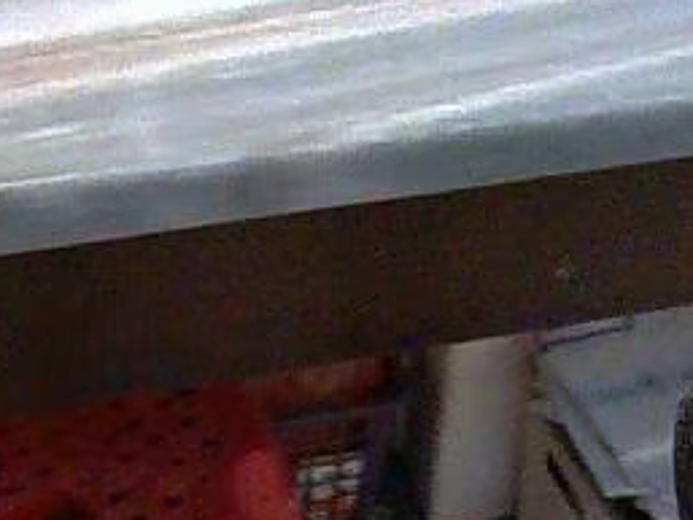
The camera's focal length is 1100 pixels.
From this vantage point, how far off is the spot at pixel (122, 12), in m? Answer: 0.289 m
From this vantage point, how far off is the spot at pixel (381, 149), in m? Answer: 0.233 m
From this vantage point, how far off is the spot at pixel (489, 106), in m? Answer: 0.246 m
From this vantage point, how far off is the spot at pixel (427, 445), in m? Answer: 1.005 m
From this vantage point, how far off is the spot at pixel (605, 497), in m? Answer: 0.815 m
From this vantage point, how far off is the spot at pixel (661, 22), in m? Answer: 0.281 m
